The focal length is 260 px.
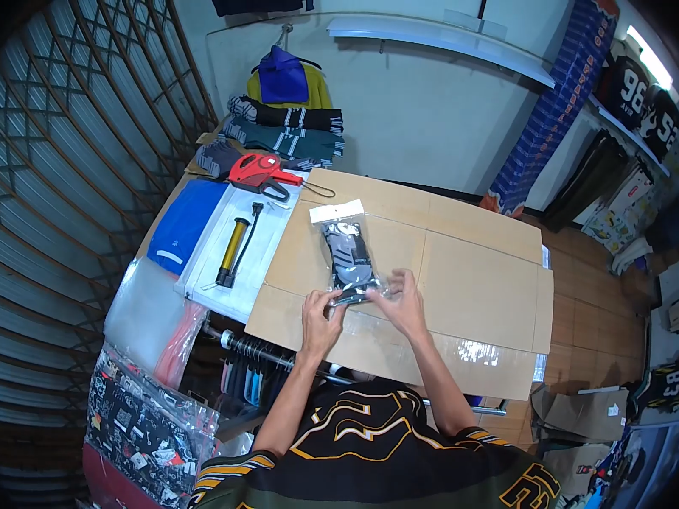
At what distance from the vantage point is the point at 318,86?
3.788ft

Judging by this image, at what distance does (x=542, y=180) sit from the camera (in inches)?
59.76

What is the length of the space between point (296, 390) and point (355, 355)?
0.499ft

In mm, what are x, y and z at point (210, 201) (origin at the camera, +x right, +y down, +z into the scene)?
(-456, -192, 832)

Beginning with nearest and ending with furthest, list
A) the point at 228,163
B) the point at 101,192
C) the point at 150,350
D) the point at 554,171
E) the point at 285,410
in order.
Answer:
1. the point at 285,410
2. the point at 150,350
3. the point at 228,163
4. the point at 101,192
5. the point at 554,171

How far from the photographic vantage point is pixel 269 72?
1.037 metres

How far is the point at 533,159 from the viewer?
3.811 feet

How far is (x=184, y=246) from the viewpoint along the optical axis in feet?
2.499

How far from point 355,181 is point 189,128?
1.571 meters

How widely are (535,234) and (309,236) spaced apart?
0.668 meters

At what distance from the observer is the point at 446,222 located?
654mm

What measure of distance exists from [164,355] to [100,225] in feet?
3.599

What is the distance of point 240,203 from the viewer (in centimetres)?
71.9

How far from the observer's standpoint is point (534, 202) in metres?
1.608

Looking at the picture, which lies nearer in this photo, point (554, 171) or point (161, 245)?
point (161, 245)

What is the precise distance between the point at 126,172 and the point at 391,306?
5.313 feet

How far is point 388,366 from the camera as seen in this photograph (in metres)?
0.526

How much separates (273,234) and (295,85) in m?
0.934

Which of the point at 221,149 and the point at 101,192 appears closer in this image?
the point at 221,149

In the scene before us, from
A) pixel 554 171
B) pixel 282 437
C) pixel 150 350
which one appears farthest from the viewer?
pixel 554 171

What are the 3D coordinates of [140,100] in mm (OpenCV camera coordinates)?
(-1199, -953, 1020)

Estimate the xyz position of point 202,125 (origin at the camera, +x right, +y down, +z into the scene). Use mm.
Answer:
(-1050, -1012, 1639)

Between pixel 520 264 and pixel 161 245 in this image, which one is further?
pixel 161 245
